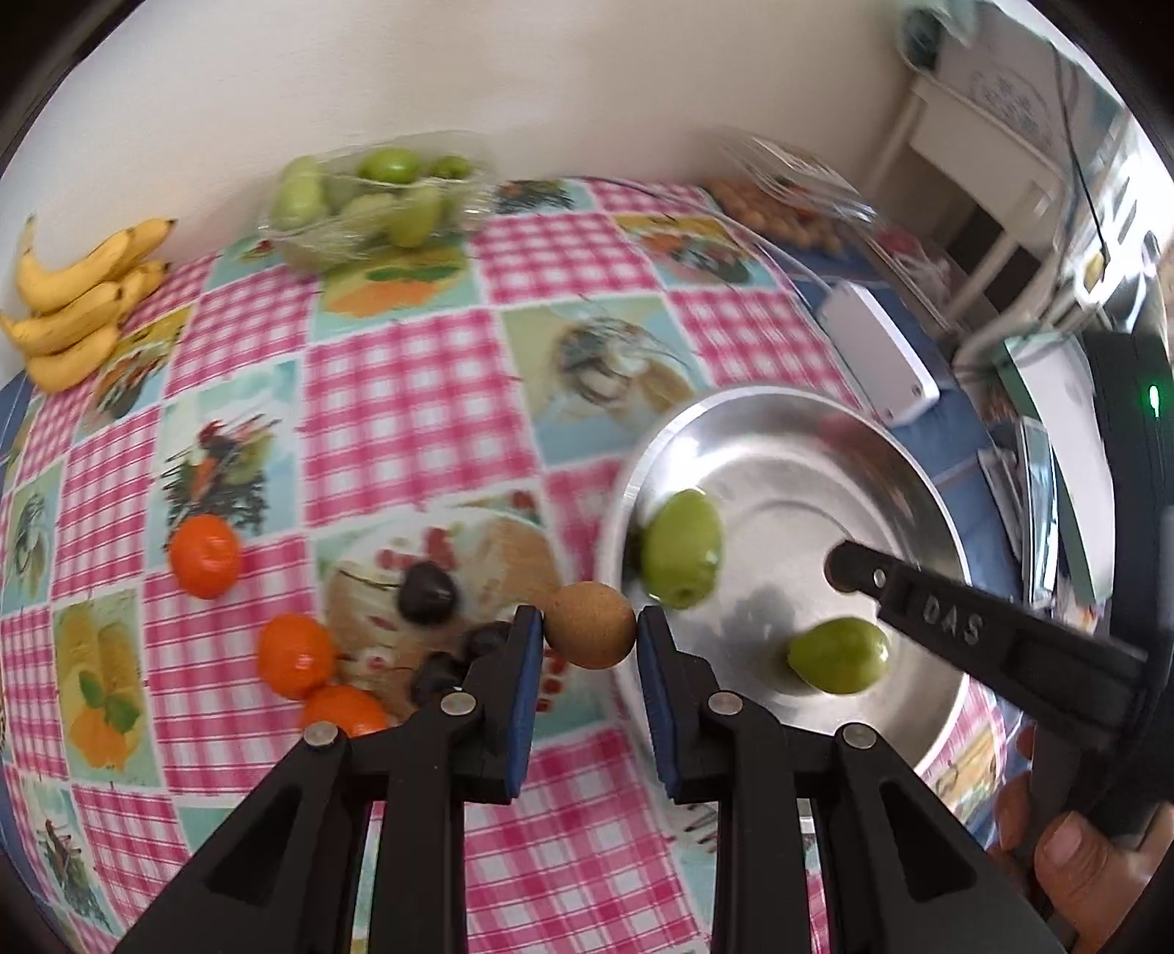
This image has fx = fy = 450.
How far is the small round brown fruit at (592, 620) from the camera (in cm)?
12.2
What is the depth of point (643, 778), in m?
0.173
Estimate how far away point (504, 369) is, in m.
0.251
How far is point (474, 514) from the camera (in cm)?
21.3
